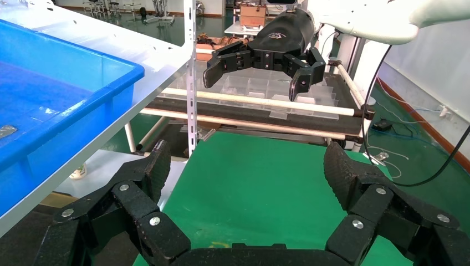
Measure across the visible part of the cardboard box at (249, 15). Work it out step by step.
Physical span ~ 30.6 cm
Endpoints: (240, 15), (265, 16)
Span in pixels = sqrt((265 - 240)**2 + (16 - 15)**2) = 25 px
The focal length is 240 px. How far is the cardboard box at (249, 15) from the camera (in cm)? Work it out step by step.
Depth = focal length * physical span / span in pixels = 240 * 30.6 / 25 = 293.8 cm
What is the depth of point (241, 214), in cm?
55.7
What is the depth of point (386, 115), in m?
2.656
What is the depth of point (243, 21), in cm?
297.5
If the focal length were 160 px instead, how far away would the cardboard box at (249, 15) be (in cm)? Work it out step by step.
Depth = focal length * physical span / span in pixels = 160 * 30.6 / 25 = 195.8 cm
